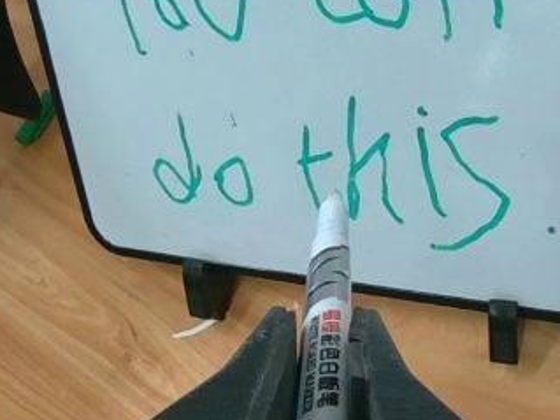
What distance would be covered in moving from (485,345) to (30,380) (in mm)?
256

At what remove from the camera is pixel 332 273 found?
6.53 inches

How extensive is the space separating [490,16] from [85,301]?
0.953 feet

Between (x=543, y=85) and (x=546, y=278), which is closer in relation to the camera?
(x=543, y=85)

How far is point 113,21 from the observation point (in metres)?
0.364

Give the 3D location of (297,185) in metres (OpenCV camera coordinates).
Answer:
(0.009, -0.011, 0.355)

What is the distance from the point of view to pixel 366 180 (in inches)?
13.22

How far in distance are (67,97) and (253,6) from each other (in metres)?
0.125

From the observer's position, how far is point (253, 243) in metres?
0.383

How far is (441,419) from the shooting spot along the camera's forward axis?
0.288 feet

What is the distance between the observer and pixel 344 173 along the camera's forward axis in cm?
33.9

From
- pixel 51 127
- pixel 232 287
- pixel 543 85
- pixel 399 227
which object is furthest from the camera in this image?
pixel 51 127

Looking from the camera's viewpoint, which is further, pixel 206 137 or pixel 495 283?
pixel 206 137

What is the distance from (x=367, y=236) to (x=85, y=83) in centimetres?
16.1

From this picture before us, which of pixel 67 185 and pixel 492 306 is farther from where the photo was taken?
pixel 67 185

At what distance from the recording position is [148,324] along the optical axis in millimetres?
431

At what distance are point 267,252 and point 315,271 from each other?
0.214 m

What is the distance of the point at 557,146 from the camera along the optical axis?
0.287 meters

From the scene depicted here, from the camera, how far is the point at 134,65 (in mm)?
369

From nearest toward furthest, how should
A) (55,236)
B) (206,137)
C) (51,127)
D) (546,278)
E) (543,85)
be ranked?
(543,85), (546,278), (206,137), (55,236), (51,127)

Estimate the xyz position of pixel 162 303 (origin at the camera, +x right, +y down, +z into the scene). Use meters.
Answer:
(-0.065, 0.053, 0.435)

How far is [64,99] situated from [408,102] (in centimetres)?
18.6

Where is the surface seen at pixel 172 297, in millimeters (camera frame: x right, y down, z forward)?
(-59, 50, 435)
